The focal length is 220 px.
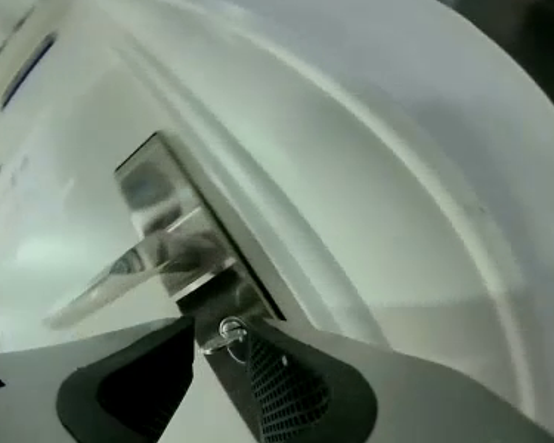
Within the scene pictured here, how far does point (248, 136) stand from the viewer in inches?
5.73

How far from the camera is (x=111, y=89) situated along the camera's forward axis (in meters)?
0.217

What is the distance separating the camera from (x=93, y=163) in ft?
0.663

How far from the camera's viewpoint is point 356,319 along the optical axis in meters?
0.128

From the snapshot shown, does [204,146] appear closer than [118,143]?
Yes

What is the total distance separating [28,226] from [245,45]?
0.378 m

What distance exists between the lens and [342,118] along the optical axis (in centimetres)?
12.9

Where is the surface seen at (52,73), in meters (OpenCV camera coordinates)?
(-0.457, -0.331, 0.260)

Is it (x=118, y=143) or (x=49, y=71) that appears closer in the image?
(x=118, y=143)

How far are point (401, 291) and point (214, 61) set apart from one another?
0.676 ft

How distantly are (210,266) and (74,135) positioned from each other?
11.14 inches

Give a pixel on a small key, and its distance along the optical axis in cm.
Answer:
(237, 334), 15.2 cm

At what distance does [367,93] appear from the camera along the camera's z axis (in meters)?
0.124

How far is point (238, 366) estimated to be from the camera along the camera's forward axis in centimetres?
15.0

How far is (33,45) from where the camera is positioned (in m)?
0.307

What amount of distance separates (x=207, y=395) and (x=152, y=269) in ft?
0.406

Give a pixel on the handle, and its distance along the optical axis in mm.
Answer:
(129, 270), 110 mm

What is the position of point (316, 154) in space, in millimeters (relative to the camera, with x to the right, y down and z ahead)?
(25, -40, 134)

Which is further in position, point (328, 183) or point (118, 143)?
point (118, 143)
